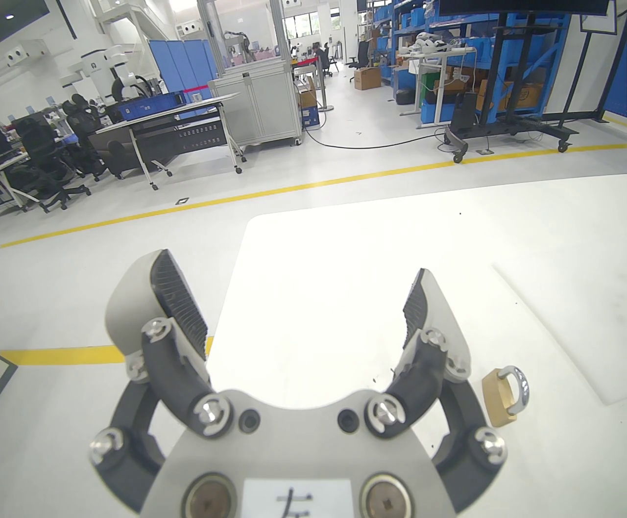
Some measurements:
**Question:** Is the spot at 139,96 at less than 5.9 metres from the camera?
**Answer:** Yes

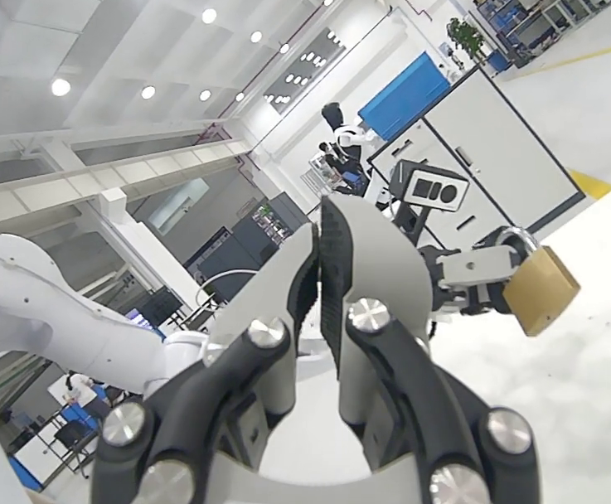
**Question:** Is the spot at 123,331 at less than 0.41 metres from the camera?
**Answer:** No

